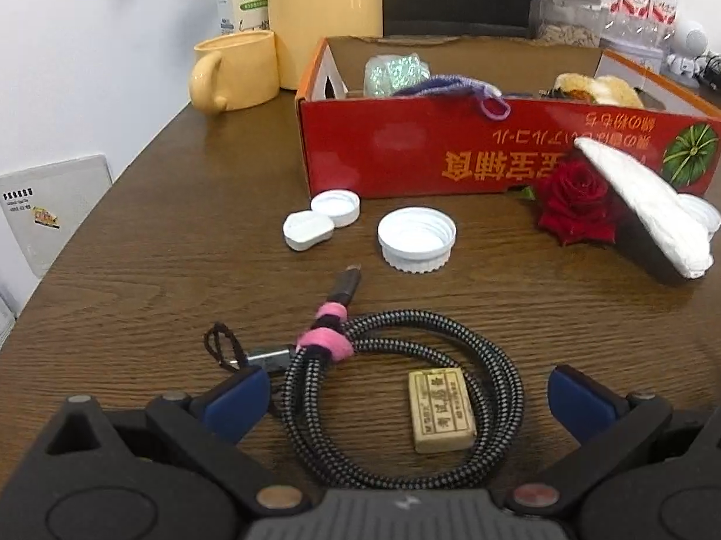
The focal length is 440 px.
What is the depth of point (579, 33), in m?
0.566
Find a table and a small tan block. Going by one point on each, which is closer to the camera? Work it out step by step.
Table: at (177, 233), depth ≈ 26.1 cm
Small tan block: at (442, 409), depth ≈ 15.5 cm
Depths: 15.5 < 26.1
Closer to the camera: small tan block
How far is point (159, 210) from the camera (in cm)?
28.4
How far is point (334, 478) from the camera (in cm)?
12.9
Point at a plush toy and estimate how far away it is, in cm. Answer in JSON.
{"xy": [601, 88], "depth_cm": 33.8}
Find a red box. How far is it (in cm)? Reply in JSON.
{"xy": [471, 146], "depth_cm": 26.6}
